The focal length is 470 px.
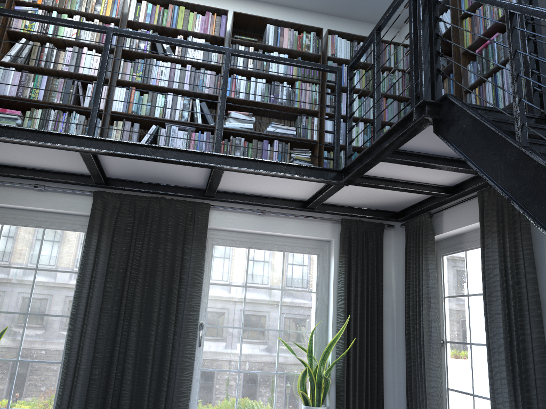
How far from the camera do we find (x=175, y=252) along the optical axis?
3.77 meters

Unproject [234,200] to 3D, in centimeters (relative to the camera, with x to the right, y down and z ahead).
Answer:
(-33, 13, 403)

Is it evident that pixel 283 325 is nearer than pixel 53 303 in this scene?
No

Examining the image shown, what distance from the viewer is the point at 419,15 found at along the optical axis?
8.14 feet

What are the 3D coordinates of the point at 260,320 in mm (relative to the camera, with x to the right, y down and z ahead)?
(-107, 1150, 4029)

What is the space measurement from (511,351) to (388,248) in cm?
171

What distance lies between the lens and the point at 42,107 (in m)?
3.81

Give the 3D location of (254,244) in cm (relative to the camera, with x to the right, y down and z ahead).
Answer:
(-16, 52, 417)

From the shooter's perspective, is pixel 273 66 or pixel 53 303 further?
pixel 273 66

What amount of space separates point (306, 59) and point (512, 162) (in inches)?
117

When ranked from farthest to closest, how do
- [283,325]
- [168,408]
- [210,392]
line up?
[283,325] → [210,392] → [168,408]

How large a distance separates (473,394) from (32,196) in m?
3.63

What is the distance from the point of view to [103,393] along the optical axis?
3433mm

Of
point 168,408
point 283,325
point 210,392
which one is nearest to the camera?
point 168,408

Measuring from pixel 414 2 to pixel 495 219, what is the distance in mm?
1414

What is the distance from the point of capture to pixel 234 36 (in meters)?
4.55

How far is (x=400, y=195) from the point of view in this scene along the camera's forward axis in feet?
12.6

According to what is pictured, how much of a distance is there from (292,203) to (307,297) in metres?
0.84

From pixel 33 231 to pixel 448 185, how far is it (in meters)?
3.28

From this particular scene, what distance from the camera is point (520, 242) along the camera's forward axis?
2.73 metres

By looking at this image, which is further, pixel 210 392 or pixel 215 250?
pixel 215 250

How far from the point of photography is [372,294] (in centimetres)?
404

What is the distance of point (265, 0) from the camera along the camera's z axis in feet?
15.5
